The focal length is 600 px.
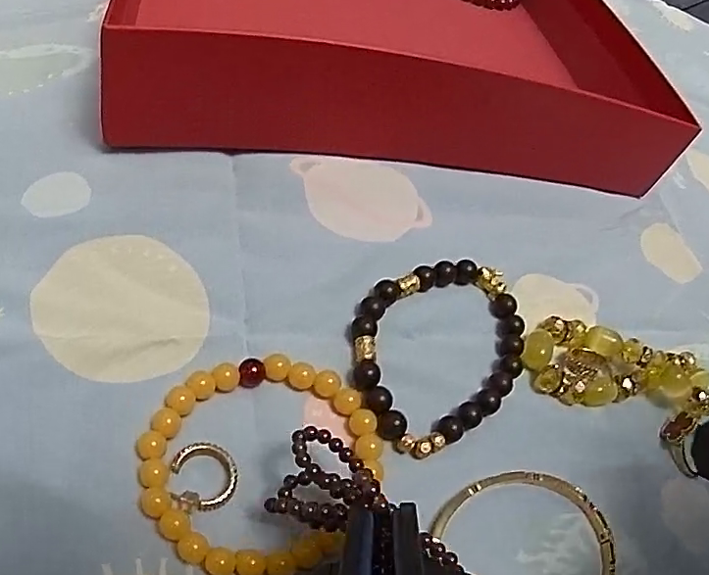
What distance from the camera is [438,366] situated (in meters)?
0.18

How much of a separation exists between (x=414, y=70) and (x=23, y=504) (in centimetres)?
17.4

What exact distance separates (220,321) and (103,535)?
2.71 inches

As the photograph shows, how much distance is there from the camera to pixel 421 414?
0.17m

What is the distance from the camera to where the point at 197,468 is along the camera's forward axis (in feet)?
0.48

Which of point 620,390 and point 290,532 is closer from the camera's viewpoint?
point 290,532

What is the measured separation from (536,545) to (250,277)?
11.6 cm

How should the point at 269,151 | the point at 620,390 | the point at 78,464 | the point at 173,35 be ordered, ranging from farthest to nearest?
the point at 269,151 > the point at 620,390 > the point at 173,35 > the point at 78,464

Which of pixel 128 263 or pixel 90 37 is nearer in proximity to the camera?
pixel 128 263

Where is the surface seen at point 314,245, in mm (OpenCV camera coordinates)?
(-13, -14, 196)

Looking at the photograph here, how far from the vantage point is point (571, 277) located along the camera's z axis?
0.22 metres

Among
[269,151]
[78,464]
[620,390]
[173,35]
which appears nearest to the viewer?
[78,464]

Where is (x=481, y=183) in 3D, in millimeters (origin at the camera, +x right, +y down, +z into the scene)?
(50, -42, 237)

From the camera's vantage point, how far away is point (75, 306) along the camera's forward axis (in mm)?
162

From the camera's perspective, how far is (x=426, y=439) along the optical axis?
16.3 cm

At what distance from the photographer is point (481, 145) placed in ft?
0.74

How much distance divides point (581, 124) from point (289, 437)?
0.16 metres

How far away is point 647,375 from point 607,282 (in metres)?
0.04

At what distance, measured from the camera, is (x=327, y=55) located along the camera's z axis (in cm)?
18.3

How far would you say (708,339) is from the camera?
0.739 ft

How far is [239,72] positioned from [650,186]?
0.630 ft

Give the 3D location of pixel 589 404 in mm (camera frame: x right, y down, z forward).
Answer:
(79, 38, 188)

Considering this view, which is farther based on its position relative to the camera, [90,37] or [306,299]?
[90,37]
